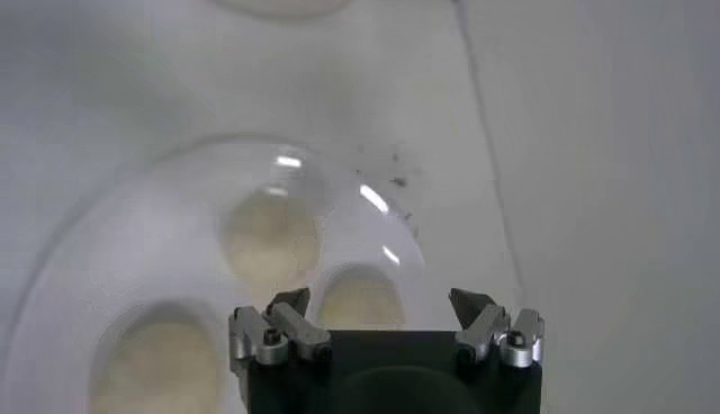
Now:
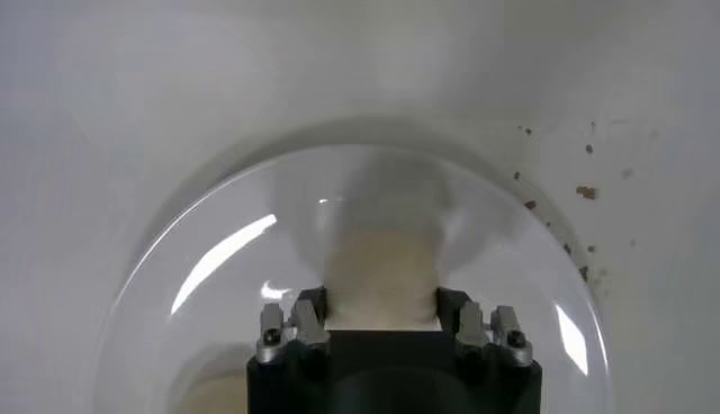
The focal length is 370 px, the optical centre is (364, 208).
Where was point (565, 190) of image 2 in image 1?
[387, 181]
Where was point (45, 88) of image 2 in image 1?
out of view
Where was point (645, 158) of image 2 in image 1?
[429, 164]
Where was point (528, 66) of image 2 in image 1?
[358, 106]
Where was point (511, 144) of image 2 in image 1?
[352, 151]
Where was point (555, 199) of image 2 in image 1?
[381, 186]
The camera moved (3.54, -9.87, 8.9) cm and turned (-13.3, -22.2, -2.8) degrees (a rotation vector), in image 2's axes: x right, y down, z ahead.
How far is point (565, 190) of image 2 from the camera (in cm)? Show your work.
Same point in image 1: (387, 181)
Lens distortion: small
Corrected for the turn = (387, 181) rotated by (13.3, 22.2, 2.8) degrees = (552, 87)
Parallax in y = 87 - 190 = -103 px
Pixels from centre = 87 - 208 = -121 px
Depth = (focal length · move down - pixels from centre · move ahead) / parallax = (370 · (-9.87) - (-121) · 8.9) / (-103) = (-3651.9 - (-1076.9)) / (-103) = -2575 / (-103) = 25.0 cm
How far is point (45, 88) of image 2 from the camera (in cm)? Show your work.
Same point in image 1: out of view, so can't triangulate
Depth ≈ 23.9 cm
